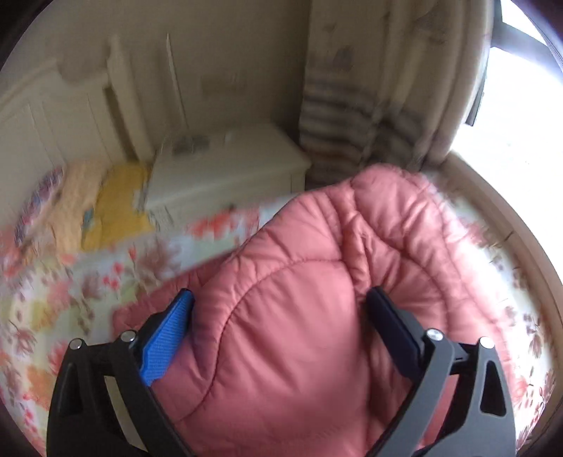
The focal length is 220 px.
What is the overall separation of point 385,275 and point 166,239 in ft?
0.82

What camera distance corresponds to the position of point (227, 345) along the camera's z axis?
0.08 metres

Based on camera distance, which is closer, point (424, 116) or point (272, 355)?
point (272, 355)

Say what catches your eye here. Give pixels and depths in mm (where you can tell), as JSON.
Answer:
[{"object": "floral bedsheet", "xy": [70, 299]}, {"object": "pink quilted puffer jacket", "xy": [317, 316], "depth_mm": 94}, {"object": "striped curtain", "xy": [352, 123], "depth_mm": 585}, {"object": "white bedside cabinet", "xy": [225, 169], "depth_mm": 606}]

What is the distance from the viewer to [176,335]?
0.266ft

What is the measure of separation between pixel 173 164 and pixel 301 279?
70.2 centimetres

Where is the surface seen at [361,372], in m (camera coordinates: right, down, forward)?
(0.039, 0.068, 0.083)

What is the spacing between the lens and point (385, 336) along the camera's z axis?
8.2 cm

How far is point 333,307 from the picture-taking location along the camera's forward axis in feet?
0.32

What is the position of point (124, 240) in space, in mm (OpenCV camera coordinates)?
(-222, 13, 251)

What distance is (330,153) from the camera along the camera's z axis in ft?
2.18

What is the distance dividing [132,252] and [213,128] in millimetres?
695

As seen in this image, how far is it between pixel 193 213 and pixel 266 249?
1.823 feet

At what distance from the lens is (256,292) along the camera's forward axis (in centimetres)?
9.8

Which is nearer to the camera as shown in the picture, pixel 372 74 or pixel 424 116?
pixel 424 116

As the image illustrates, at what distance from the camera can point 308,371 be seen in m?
0.08

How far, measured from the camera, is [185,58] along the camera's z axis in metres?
0.53

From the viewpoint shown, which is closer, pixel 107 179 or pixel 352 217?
pixel 352 217
